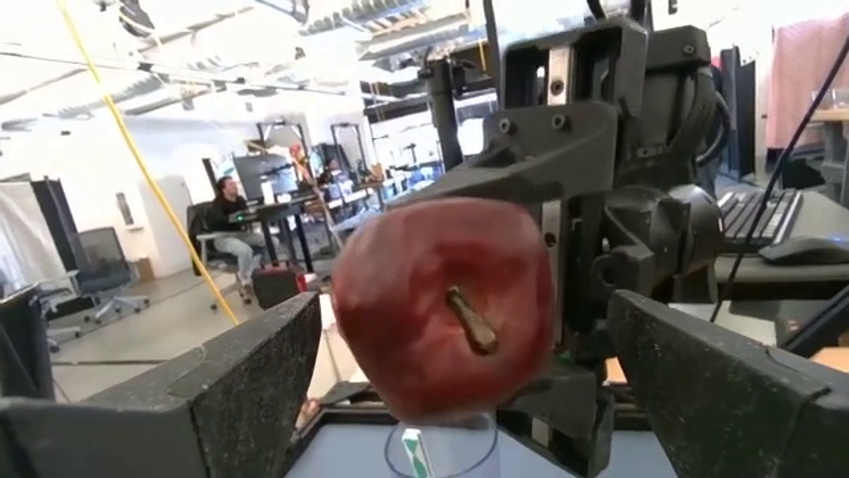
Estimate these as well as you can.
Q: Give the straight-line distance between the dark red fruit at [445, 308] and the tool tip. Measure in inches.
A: 0.5 in
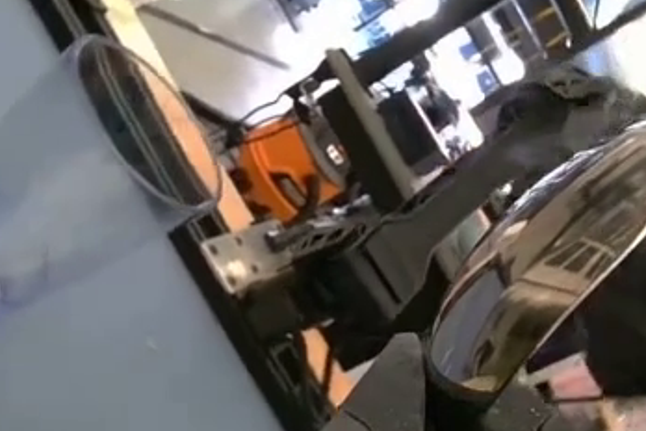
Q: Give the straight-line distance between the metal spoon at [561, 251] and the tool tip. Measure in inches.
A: 1.5 in
